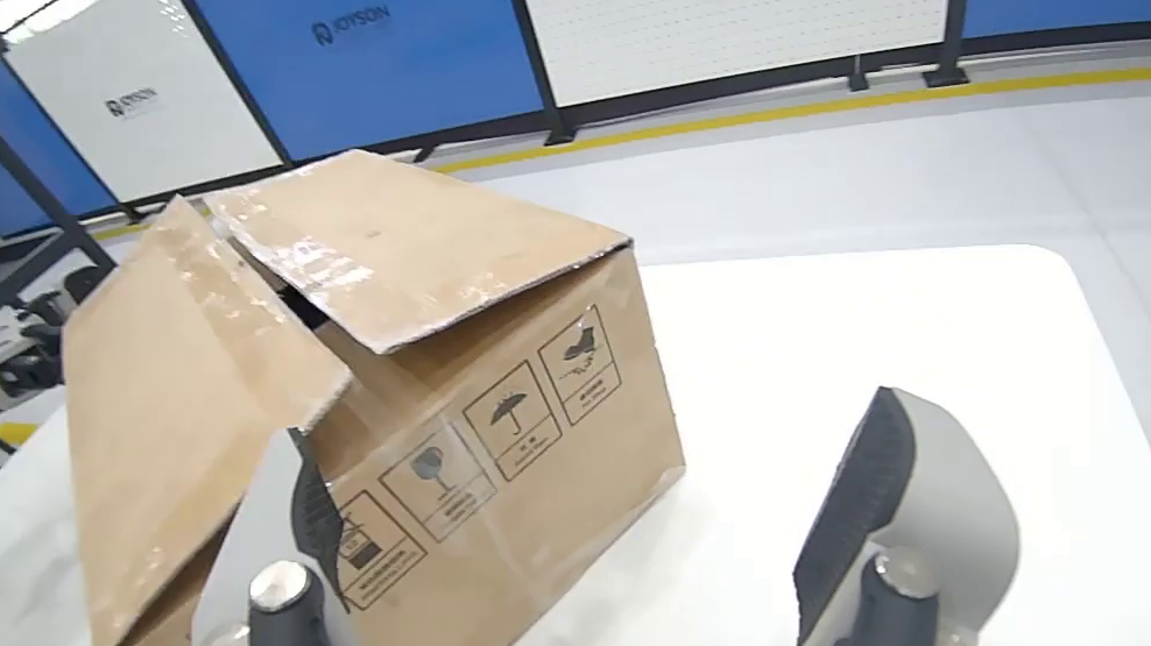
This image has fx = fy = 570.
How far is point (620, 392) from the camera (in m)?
0.284
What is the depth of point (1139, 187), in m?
1.379
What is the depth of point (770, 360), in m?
0.403
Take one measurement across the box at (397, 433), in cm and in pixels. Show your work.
Actual span ≈ 29.0 cm
Opposite edges: (72, 465), (670, 407)
Apparent span = sqrt((670 - 72)^2 + (465 - 407)^2) = 601 px
